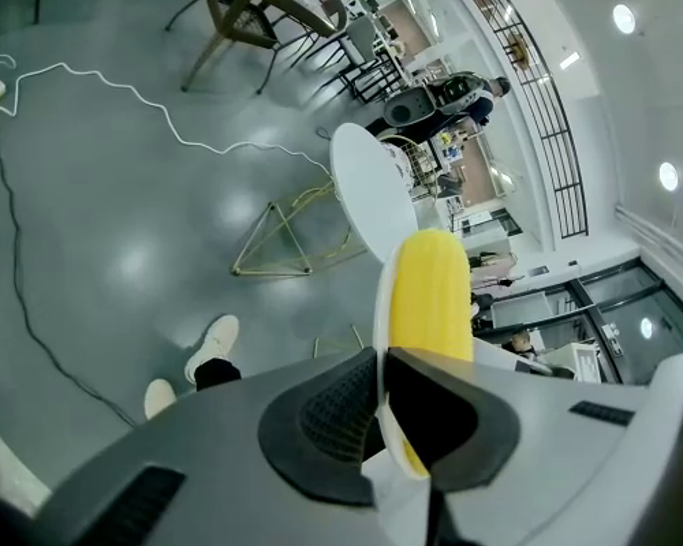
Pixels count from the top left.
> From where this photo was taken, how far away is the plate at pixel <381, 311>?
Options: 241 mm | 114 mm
114 mm
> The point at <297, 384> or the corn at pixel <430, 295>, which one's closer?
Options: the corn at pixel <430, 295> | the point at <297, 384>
the point at <297, 384>
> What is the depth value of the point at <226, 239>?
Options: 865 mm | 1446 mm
865 mm
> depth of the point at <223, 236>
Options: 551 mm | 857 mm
857 mm
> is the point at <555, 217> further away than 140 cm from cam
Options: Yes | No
Yes
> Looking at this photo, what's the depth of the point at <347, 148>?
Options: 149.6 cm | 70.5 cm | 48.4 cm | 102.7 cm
48.4 cm
